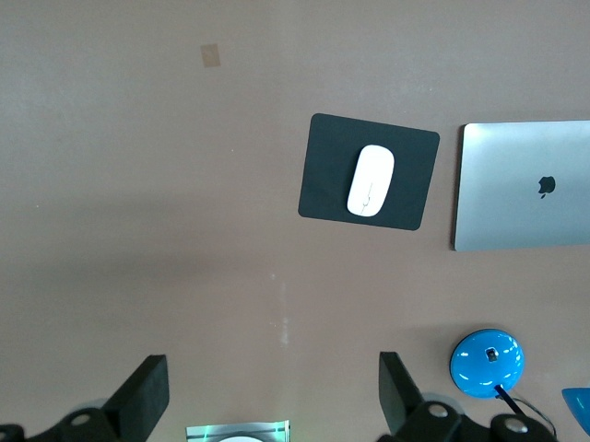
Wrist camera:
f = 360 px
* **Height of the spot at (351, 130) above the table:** 0 mm
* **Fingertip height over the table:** 415 mm
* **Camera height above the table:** 559 mm
